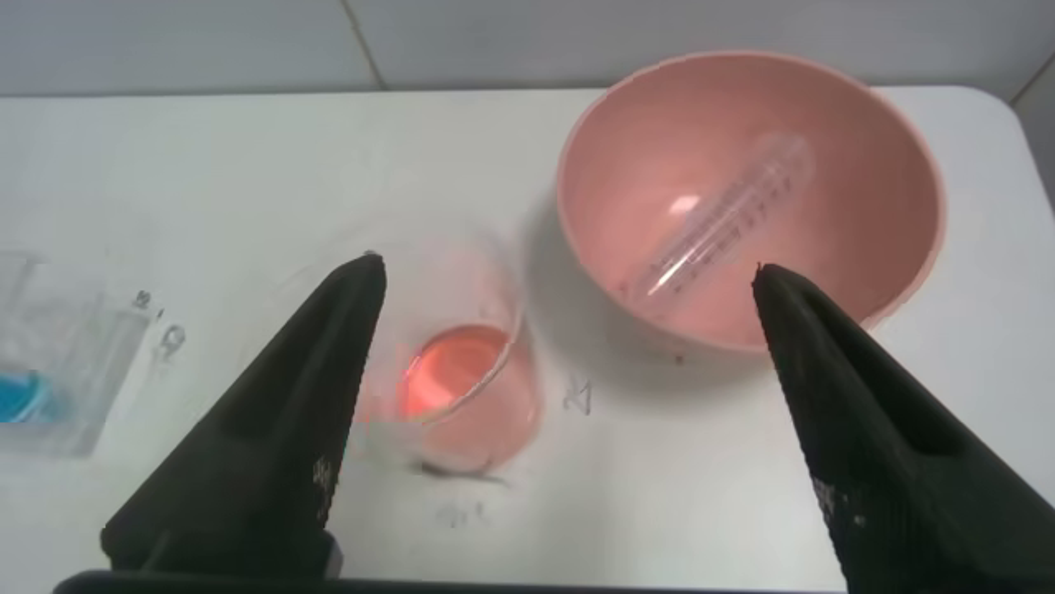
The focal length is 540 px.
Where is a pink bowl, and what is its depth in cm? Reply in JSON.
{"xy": [858, 134], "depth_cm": 23.6}
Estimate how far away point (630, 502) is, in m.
0.24
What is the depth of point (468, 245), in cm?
30.9
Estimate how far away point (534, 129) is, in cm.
34.1
